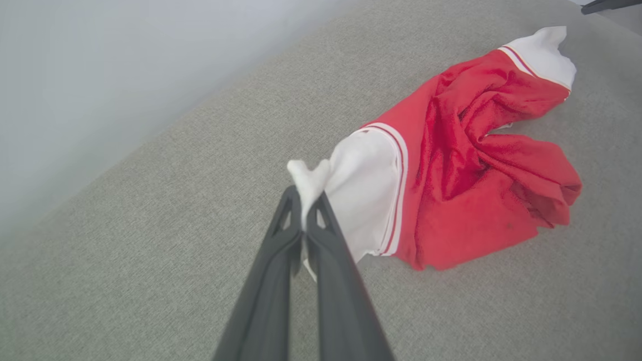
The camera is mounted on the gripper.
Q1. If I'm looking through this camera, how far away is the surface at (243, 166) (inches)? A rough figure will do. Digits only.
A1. 11

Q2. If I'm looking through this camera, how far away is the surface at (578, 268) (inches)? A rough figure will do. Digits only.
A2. 9

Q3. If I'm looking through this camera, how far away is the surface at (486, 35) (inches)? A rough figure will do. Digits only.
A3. 15

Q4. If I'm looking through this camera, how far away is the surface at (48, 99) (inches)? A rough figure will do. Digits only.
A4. 14

